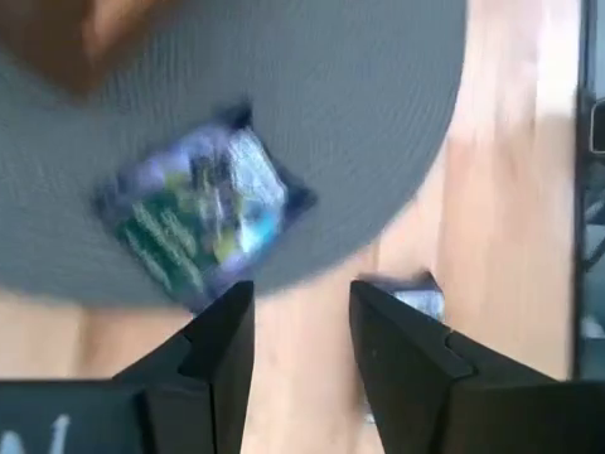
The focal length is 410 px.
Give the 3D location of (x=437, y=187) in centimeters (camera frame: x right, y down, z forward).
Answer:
(8.0, -2.3, 25.0)

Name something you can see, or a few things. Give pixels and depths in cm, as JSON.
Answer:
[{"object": "blue-green tea sachet", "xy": [201, 217], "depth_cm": 15.7}]

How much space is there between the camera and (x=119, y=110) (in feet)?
0.495

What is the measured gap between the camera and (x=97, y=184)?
5.68 inches

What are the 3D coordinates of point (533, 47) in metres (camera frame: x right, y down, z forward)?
(0.171, -0.134, 0.319)

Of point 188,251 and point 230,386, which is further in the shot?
point 188,251

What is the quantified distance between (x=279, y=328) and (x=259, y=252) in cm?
3.8

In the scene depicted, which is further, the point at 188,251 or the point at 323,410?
the point at 323,410

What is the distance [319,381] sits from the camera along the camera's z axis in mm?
196

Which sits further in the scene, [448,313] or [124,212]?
[448,313]

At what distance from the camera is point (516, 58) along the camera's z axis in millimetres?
305

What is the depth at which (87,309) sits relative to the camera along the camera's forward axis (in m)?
0.141

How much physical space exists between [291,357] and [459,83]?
199 mm

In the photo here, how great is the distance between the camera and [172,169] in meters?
0.153

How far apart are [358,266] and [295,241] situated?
4.2cm

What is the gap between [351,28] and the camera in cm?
21.8

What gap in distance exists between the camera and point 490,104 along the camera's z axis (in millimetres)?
285

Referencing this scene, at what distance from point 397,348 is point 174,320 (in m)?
0.108
